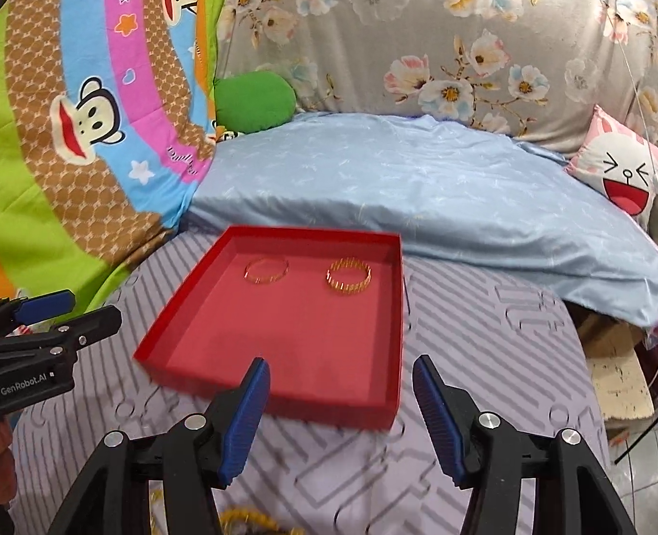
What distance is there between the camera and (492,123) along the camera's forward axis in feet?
3.175

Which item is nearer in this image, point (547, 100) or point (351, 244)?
point (351, 244)

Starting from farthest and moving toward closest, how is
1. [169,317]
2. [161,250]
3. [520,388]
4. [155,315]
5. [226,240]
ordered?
[161,250]
[226,240]
[155,315]
[169,317]
[520,388]

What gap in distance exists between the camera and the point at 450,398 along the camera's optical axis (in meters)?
0.082

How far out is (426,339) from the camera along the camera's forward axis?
29.4 centimetres

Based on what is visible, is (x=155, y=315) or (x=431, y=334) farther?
(x=155, y=315)

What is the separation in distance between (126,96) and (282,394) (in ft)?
2.359

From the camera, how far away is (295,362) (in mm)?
280

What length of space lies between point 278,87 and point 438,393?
123.9 centimetres

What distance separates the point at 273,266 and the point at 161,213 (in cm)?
27.8

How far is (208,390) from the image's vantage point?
8.87 inches

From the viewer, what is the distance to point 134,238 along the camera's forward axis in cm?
43.9

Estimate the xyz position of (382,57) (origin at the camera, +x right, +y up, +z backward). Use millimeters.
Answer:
(190, 806, -913)

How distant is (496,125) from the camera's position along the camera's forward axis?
0.967m

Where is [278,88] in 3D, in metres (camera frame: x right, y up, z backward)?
(-0.208, 0.720, -1.027)

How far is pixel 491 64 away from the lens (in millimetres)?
791

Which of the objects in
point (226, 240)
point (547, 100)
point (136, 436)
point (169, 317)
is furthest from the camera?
point (547, 100)

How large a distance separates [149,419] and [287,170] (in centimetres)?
54.0

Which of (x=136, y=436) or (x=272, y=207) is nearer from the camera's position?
(x=136, y=436)

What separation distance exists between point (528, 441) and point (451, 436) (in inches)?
1.02

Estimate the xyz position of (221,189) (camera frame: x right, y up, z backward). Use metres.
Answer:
(-0.216, 0.159, -0.558)

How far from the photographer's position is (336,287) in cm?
36.2

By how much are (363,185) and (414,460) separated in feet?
1.530
